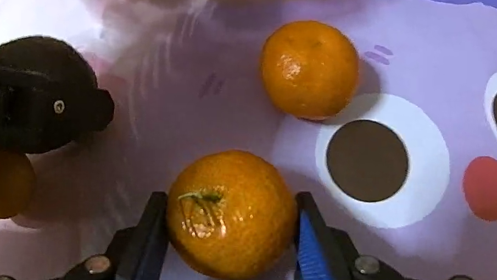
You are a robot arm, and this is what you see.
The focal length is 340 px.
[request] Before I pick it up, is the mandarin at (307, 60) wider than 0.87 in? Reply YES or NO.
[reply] YES
